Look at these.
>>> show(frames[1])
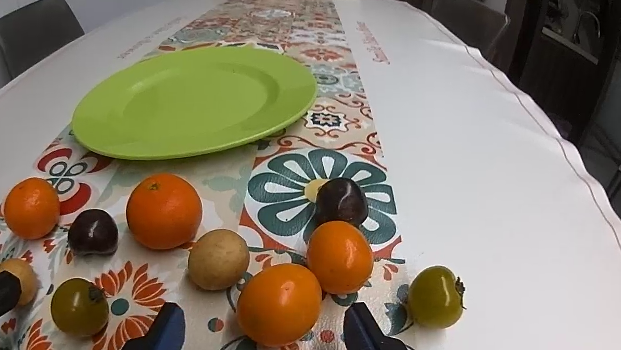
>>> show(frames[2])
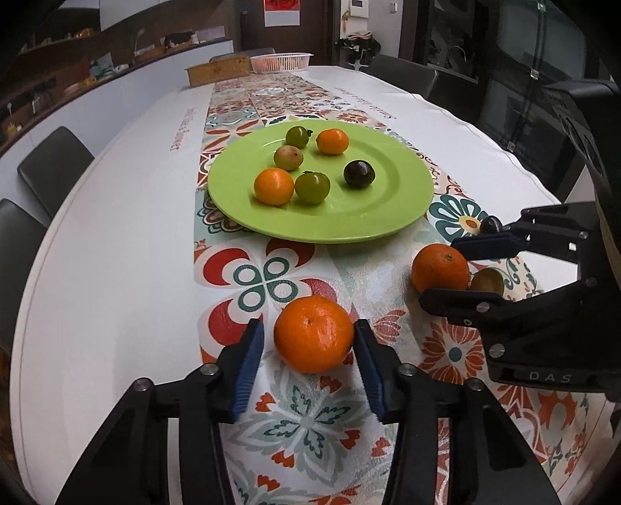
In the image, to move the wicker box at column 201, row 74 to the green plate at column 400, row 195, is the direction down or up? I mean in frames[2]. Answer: down
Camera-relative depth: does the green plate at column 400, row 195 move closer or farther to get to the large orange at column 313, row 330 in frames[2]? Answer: closer
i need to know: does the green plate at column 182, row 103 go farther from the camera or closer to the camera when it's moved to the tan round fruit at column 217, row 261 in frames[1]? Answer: closer
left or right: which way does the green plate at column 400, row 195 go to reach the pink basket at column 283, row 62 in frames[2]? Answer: left
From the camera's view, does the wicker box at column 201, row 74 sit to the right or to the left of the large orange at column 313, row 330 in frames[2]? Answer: left
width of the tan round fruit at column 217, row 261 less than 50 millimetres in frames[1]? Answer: Yes.
